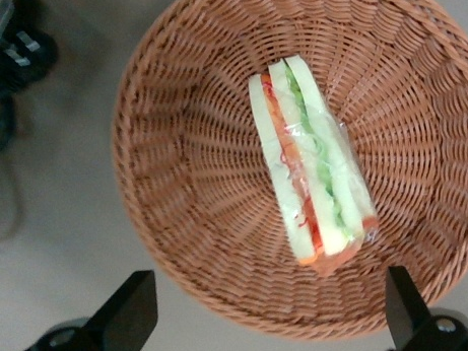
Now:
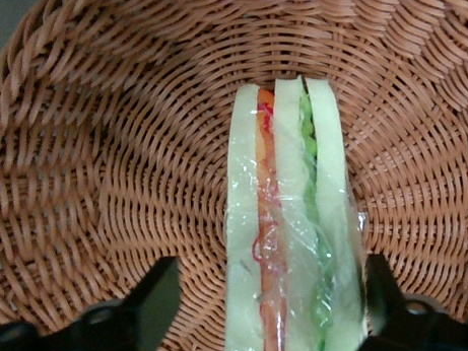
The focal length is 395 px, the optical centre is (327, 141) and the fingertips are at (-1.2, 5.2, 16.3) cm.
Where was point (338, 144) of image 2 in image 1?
[315, 90]
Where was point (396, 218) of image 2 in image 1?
[386, 151]
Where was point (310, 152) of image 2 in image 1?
[299, 99]
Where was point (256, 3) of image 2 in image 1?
[242, 25]
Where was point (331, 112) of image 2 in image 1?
[305, 73]
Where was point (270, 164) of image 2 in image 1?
[278, 113]
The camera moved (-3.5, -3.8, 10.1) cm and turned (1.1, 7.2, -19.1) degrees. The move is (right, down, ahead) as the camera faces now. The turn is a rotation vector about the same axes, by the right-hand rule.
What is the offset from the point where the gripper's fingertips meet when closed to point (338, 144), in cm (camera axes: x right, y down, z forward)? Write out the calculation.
Same point in image 1: (315, 90)
Lens distortion: small
Corrected for the turn = (315, 90) rotated by (-1.1, -7.2, 19.1) degrees = (282, 88)
Shift in x = 282 − 338 = -56 px
Pixels from centre = 282 − 327 = -45 px
Depth = (focal length × move right − pixels from centre × move ahead) / shift = (395 × (-3.5) − (-45) × 10.1) / (-56) = (-1382.5 − (-454.5)) / (-56) = -928 / (-56) = 16.6 cm
Right of the camera = (x − centre x) × depth / focal length = (338 − 327) × 16.6 / 395 = 0.5 cm
Down from the camera = (y − centre y) × depth / focal length = (144 − 141) × 16.6 / 395 = 0.1 cm
Offset = (right, down, depth) − fingertips = (0.5, 0.1, 16.6) − (-1.2, 5.2, 16.3) = (1.7, -5.1, 0.3) cm
Would closing now pinch that exact spot? no
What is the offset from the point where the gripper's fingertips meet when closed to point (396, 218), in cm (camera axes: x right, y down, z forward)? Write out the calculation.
Same point in image 1: (386, 151)
Lens distortion: small
Corrected for the turn = (386, 151) rotated by (-1.1, -7.2, 19.1) degrees = (329, 169)
Shift in x = 329 − 396 = -67 px
Pixels from centre = 329 − 327 = 2 px
Depth = (focal length × move right − pixels from centre × move ahead) / shift = (395 × (-3.5) − 2 × 10.1) / (-67) = (-1382.5 − 20.2) / (-67) = -1402.7 / (-67) = 20.9 cm
Right of the camera = (x − centre x) × depth / focal length = (396 − 327) × 20.9 / 395 = 3.7 cm
Down from the camera = (y − centre y) × depth / focal length = (218 − 141) × 20.9 / 395 = 4.1 cm
Offset = (right, down, depth) − fingertips = (3.7, 4.1, 20.9) − (-1.2, 5.2, 16.3) = (4.9, -1.1, 4.6) cm
Would closing now pinch that exact spot? no
